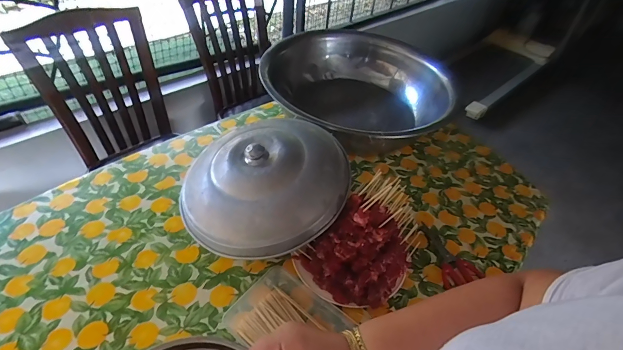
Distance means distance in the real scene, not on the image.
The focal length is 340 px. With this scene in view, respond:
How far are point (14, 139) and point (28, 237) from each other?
70.6cm

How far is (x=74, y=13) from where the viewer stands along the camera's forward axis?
111.7 centimetres

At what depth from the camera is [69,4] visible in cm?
123.3

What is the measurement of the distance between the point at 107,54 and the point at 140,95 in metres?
0.18

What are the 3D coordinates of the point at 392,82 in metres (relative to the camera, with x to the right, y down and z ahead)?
(0.299, -0.341, 1.261)

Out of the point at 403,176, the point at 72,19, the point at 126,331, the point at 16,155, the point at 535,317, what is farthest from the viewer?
the point at 16,155

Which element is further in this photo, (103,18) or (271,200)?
(103,18)

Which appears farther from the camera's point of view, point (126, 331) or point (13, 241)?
point (13, 241)

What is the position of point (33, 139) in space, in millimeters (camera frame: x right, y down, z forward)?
(-1010, -128, 1244)

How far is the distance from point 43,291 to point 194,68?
1.27 meters

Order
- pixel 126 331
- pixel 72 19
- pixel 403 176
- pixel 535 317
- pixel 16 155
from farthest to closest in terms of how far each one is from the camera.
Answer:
pixel 16 155
pixel 72 19
pixel 403 176
pixel 126 331
pixel 535 317

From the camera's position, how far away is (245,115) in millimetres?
1114

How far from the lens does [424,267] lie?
2.569 feet

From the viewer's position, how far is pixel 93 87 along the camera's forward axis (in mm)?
1243

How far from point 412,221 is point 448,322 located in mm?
510

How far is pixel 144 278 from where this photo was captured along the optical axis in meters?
0.69

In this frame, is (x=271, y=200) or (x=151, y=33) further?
(x=151, y=33)

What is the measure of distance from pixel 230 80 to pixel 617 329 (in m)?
1.67

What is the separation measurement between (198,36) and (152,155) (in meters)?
0.75

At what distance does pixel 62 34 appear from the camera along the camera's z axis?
3.652 ft

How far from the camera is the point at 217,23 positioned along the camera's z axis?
4.830 feet

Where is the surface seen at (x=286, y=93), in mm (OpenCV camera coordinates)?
(-85, -278, 1164)

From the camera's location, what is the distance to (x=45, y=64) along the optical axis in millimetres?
1102
